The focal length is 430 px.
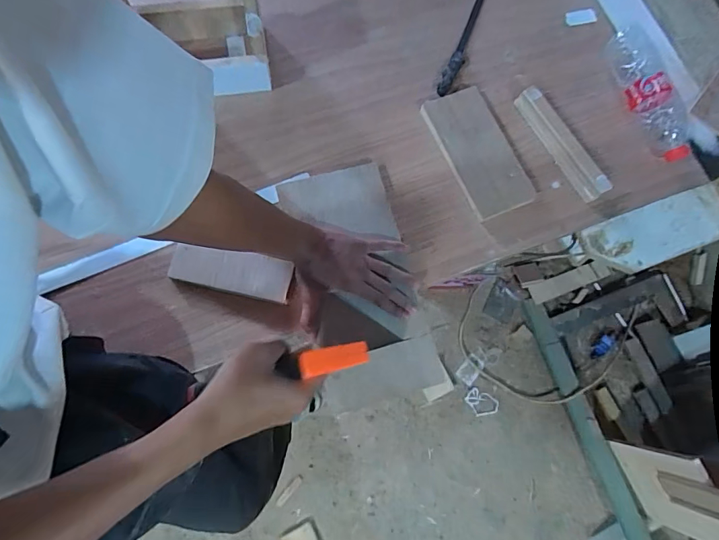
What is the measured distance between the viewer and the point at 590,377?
4.260 ft

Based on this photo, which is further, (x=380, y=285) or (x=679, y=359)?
(x=679, y=359)

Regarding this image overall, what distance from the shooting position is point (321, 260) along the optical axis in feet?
1.864

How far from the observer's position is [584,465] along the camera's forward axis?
4.042 feet

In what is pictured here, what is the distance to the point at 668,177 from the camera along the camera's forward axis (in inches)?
26.51

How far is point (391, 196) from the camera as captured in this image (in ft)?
2.142

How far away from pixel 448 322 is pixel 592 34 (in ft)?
2.752

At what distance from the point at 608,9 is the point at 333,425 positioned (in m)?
1.157

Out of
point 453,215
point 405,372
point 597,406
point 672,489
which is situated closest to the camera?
point 405,372

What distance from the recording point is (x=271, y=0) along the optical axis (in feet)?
2.431

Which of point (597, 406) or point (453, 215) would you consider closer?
point (453, 215)

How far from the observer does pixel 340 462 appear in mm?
1243

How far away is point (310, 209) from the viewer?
625 millimetres

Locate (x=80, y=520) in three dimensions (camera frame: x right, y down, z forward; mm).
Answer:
(-182, 164, 283)

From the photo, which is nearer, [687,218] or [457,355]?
[687,218]

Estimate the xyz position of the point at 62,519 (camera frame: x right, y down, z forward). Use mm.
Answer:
(-191, 160, 279)

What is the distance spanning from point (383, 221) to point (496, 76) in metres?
0.330

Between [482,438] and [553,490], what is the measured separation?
0.230 m

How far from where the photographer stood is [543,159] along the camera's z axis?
682 mm

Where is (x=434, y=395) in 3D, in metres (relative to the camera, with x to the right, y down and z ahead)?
(0.224, 0.374, 1.294)

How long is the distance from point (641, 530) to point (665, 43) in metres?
1.178

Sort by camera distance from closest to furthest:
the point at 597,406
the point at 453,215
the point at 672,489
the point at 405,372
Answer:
the point at 405,372
the point at 453,215
the point at 672,489
the point at 597,406

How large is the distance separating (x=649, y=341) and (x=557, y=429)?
396mm
